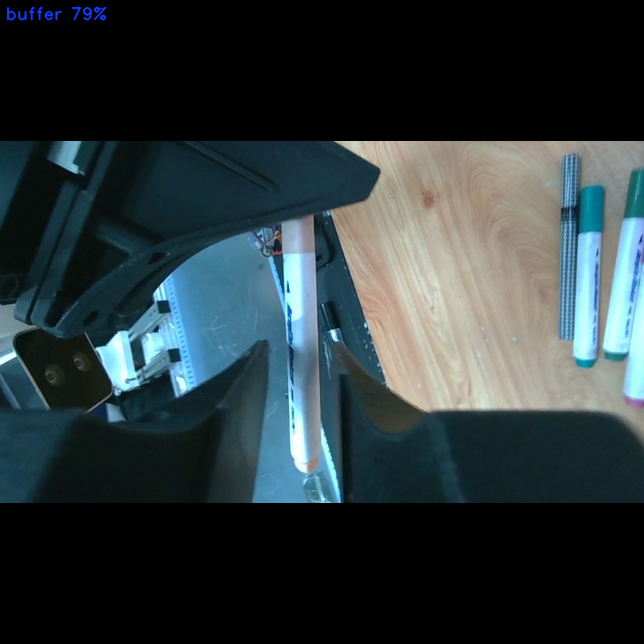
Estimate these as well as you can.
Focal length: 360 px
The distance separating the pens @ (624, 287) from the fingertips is 8.7 in.
